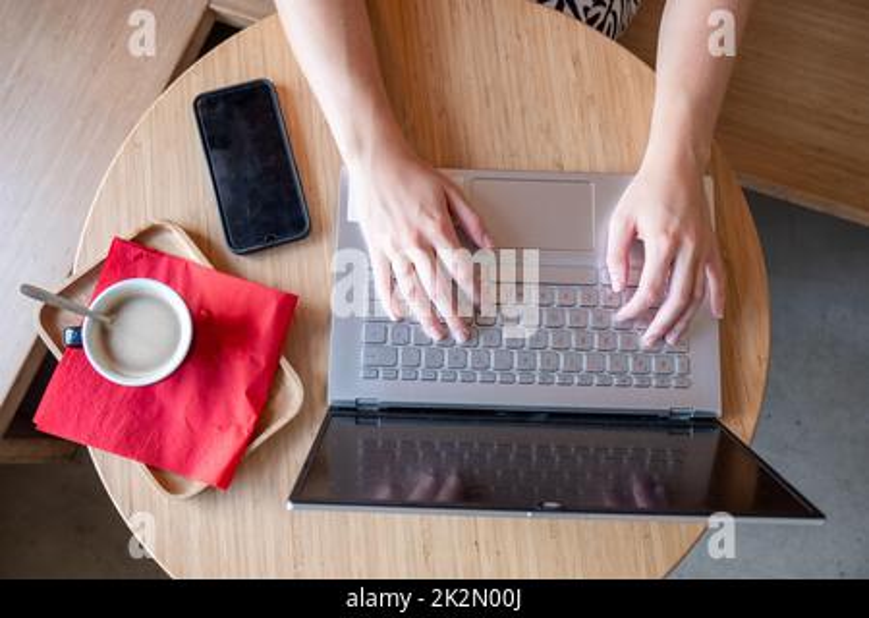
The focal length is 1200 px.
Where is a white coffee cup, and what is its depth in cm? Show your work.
Pixel: (138, 333)
Opposite edges: (89, 362), (184, 304)
Size in pixels = √((184 − 89)² + (362 − 304)²) = 111 px
Actual size ≈ 8.7 cm
Depth = focal length × actual size / size in pixels = 1200 × 8.7 / 111 = 94.1 cm
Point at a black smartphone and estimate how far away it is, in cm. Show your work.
Pixel: (252, 167)
Opposite edges: (232, 87), (273, 246)
Size in pixels = √((273 − 232)² + (246 − 87)²) = 164 px
Actual size ≈ 13.6 cm
Depth = focal length × actual size / size in pixels = 1200 × 13.6 / 164 = 99.5 cm
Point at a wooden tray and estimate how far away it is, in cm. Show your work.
Pixel: (186, 250)
Opposite edges: (89, 267), (263, 441)
Size in pixels = √((263 − 89)² + (441 − 267)²) = 246 px
Actual size ≈ 19.8 cm
Depth = focal length × actual size / size in pixels = 1200 × 19.8 / 246 = 96.6 cm
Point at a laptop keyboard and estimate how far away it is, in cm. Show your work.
Pixel: (539, 346)
Opposite edges: (362, 350), (686, 342)
Size in pixels = √((686 − 362)² + (350 − 342)²) = 324 px
Actual size ≈ 25.9 cm
Depth = focal length × actual size / size in pixels = 1200 × 25.9 / 324 = 95.9 cm
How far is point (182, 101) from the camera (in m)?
1.017
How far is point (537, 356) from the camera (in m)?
0.956
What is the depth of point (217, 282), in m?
0.973
